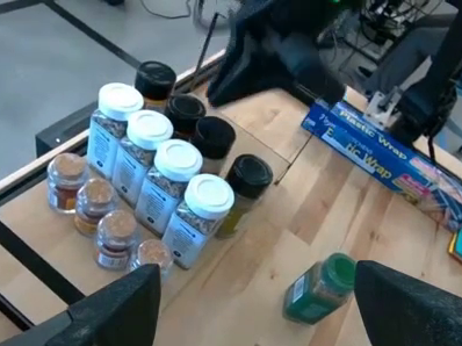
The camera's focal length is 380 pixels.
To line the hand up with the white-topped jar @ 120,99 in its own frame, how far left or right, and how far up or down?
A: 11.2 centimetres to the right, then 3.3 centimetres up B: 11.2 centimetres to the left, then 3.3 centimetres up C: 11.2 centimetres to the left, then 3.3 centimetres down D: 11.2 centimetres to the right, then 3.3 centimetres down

B

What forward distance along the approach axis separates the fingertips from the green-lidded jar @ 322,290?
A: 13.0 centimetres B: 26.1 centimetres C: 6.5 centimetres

B

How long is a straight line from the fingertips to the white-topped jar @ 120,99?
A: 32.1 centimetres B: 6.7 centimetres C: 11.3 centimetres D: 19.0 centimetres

A

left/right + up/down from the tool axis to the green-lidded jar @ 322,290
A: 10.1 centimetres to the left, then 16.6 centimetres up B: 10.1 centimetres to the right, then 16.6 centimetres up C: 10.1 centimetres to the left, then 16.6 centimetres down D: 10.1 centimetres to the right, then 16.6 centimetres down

D

